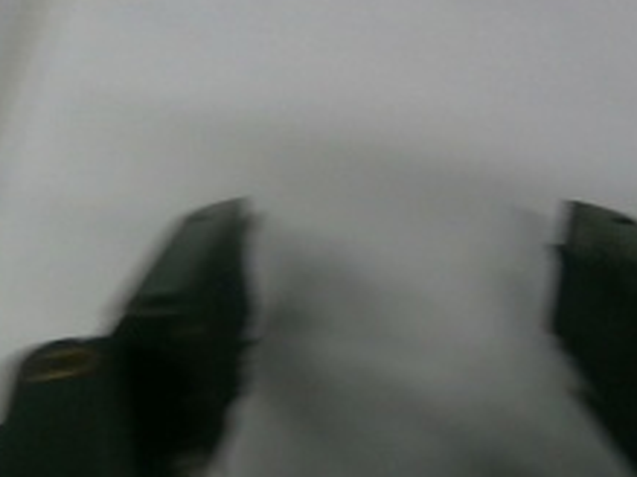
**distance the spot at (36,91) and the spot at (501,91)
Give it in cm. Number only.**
10.1

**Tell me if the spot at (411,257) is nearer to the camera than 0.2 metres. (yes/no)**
yes

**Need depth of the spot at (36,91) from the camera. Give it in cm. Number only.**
14.0

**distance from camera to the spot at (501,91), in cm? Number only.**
13.2

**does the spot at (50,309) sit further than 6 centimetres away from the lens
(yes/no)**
yes

